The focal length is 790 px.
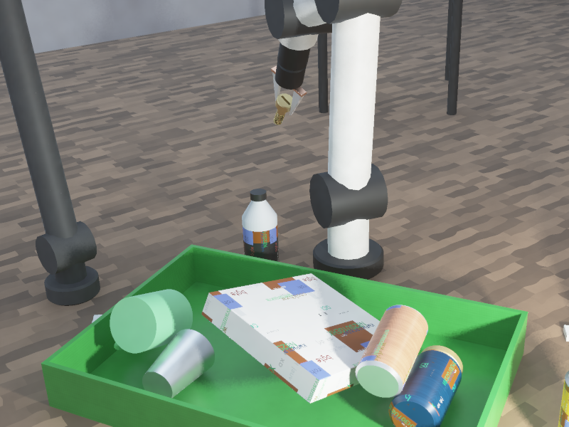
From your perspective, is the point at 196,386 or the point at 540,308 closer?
the point at 196,386

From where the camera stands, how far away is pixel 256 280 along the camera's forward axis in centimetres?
139.7

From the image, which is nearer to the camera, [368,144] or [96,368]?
[96,368]

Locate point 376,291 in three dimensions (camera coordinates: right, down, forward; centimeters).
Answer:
(15.1, 12.8, 129.3)

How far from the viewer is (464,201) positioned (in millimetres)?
1753

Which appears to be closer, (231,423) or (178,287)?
(231,423)

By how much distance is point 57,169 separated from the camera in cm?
134.9

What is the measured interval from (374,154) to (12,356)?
1.095 metres

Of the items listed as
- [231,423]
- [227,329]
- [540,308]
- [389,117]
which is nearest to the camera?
[231,423]

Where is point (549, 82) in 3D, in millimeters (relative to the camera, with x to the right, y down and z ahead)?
(871, -431, 2594)

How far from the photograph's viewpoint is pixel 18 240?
5.433 ft

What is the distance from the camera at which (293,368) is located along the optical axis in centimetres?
103.1

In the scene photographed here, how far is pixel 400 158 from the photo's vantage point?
6.596 ft

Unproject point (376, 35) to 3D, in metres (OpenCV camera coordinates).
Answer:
(0.148, -0.287, 1.271)

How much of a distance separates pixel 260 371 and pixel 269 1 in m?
0.674

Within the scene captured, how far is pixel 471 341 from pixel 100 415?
57.9 cm

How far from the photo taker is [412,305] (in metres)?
1.274

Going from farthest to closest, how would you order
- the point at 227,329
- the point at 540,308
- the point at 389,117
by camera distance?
the point at 389,117 → the point at 540,308 → the point at 227,329

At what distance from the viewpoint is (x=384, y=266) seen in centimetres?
149.6

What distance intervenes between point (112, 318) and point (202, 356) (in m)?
0.148

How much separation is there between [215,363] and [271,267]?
218 millimetres

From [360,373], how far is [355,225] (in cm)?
42.5

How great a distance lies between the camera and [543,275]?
1.445 m
